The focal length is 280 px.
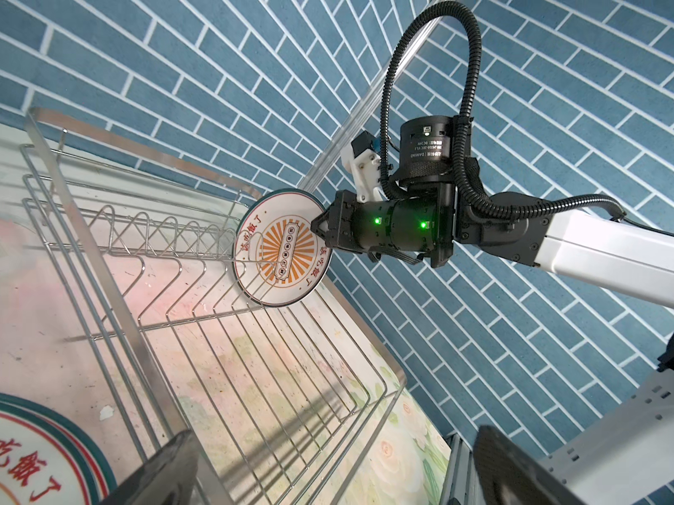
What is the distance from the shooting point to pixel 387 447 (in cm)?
43.8

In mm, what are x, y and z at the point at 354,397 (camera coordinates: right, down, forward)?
(29, 235, 472)

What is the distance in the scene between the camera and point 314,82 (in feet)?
2.22

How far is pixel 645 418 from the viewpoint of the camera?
0.875 feet

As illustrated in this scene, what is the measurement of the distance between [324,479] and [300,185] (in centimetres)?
71.3

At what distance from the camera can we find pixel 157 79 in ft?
1.59

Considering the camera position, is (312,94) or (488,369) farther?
(312,94)

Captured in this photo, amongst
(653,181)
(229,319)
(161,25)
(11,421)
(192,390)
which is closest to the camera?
(11,421)

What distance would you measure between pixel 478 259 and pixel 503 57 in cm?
43.3

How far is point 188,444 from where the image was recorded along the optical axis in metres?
0.08

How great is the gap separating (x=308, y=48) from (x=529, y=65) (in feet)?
1.58

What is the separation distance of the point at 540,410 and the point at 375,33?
86.1cm

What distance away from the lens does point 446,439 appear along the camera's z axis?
0.65 meters

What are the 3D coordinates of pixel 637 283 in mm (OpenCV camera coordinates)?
(253, 25, 239)

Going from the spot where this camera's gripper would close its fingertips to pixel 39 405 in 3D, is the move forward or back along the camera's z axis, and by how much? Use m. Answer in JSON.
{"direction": "forward", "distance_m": 0.097}

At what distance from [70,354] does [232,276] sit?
0.25 meters

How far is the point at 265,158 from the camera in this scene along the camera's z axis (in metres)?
0.73

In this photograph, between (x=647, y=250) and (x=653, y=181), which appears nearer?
(x=647, y=250)

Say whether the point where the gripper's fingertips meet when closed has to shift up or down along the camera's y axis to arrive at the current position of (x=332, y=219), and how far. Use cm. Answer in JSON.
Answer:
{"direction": "up", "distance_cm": 9.4}

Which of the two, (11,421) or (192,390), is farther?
(192,390)

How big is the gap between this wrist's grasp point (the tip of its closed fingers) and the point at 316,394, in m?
0.35

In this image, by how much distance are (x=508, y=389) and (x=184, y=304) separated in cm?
66.6

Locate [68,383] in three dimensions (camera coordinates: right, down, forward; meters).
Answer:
(-0.221, 0.100, 0.223)

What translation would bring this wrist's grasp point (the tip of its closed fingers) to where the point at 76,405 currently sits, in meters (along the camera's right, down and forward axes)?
(-0.207, 0.056, 0.126)

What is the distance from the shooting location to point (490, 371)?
62.9 centimetres

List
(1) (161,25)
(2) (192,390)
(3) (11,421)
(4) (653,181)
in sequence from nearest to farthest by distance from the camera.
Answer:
(3) (11,421) → (2) (192,390) → (1) (161,25) → (4) (653,181)

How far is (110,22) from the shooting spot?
410mm
